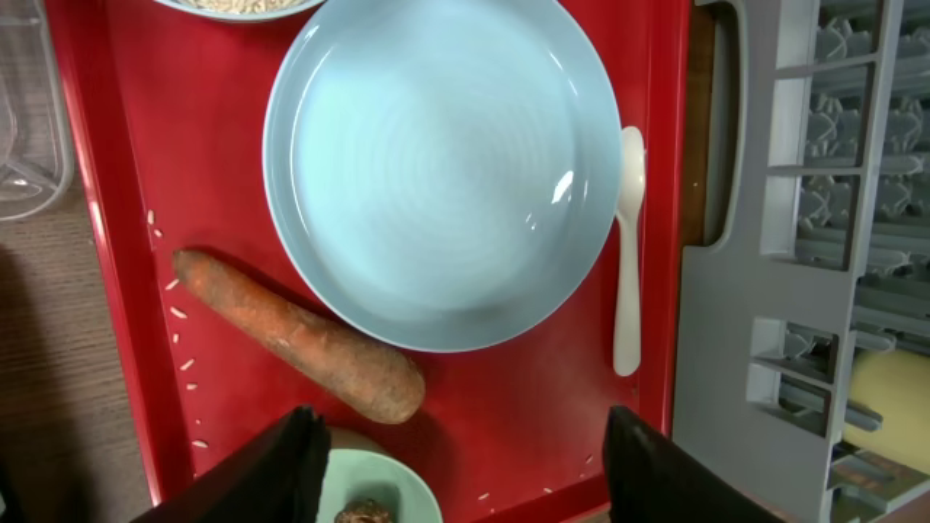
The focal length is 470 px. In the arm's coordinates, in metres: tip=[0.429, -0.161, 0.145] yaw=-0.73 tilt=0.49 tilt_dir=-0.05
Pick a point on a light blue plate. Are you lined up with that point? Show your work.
Light blue plate: pixel (441, 151)
Going straight down, the gripper lands at: (348, 291)
Offset right in the image ≈ 0.049 m
Offset up in the image ≈ 0.067 m
Image right, in the arm's axes = (cos(yaw), sin(yaw)) = (cos(-0.73), sin(-0.73)) = (0.745, -0.667)
Image up, in the arm's axes = (-sin(yaw), cos(yaw)) = (0.667, 0.745)
Move = offset right · image right + offset up · image up = 0.049 · (0.745, -0.667) + 0.067 · (0.667, 0.745) = (0.081, 0.017) m
Target = tip + move = (0.429, -0.161) + (0.081, 0.017) = (0.510, -0.144) m
Length of the move = √(0.081² + 0.017²) = 0.083 m
Lined up (within 0.02 m)? 0.083 ≥ 0.02, so no
